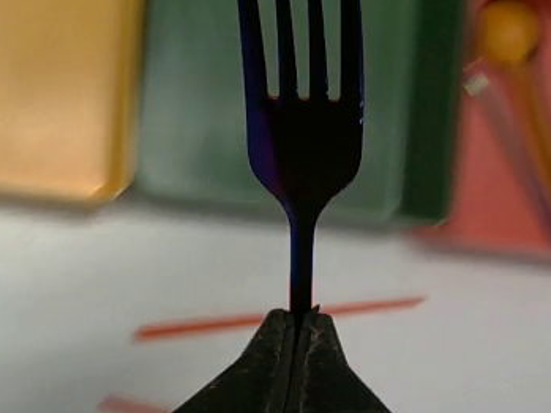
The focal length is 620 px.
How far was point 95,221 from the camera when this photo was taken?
1.126ft

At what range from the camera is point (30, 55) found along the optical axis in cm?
33.6

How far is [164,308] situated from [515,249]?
25.0 centimetres

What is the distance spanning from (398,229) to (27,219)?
224 mm

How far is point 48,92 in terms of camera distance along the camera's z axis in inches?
13.29

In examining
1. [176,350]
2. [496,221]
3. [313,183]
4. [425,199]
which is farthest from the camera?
[496,221]

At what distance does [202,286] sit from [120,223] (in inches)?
2.28

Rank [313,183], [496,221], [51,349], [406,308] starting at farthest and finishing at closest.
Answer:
[496,221] > [406,308] > [51,349] > [313,183]

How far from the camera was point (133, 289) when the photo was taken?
34.7 cm

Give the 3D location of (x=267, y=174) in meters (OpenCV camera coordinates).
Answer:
(-0.002, -0.007, 0.142)

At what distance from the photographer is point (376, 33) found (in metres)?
0.41

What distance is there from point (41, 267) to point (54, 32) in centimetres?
12.3

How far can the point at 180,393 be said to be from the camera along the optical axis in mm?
353

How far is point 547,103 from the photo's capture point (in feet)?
1.50

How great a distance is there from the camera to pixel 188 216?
36.1 centimetres

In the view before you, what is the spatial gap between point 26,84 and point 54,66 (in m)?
0.02

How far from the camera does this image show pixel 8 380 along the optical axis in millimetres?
323

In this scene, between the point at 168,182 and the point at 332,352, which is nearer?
the point at 332,352

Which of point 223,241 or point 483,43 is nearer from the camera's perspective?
point 223,241

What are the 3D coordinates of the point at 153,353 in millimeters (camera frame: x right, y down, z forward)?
(-68, 83, 349)

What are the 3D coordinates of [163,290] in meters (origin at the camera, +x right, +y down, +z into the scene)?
(-0.063, 0.048, 0.353)

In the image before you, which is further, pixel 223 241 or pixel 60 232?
pixel 223 241

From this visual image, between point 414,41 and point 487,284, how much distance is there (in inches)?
6.95
